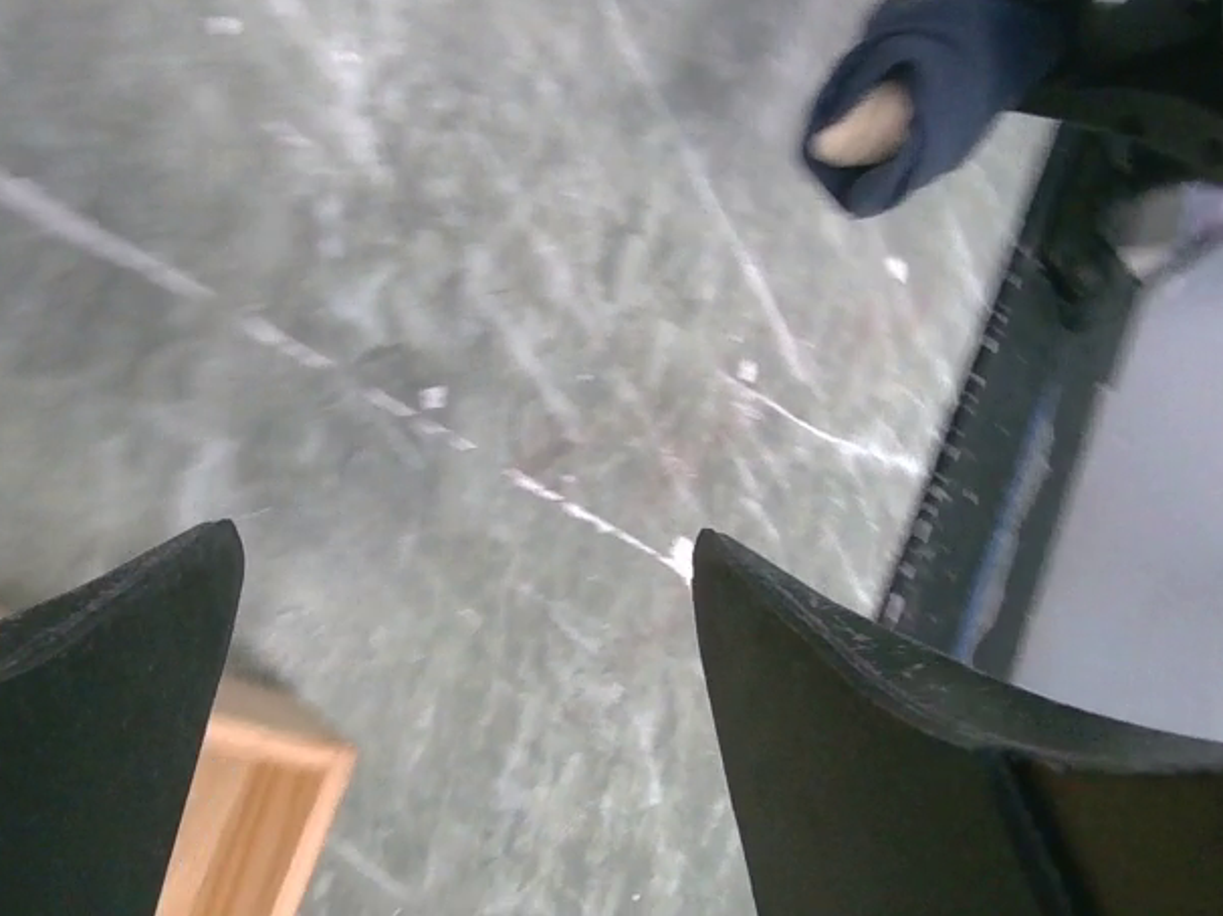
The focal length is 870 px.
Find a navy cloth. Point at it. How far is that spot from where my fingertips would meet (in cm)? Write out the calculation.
Where the fingertips would meet: at (464, 547), depth ≈ 14.9 cm
Navy cloth: at (969, 45), depth ≈ 23.1 cm
Forward = object depth - fingertip depth = 23.1 - 14.9 = 8.2 cm
Right of the fingertips ≈ 13.2 cm
Down from the fingertips ≈ -12.5 cm
Total distance = √(forward² + right² + down²) = √(8.2² + 13.2² + (-12.5)²) = 19.9 cm
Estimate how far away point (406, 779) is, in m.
0.286
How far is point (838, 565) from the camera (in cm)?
39.3
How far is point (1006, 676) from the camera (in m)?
0.461
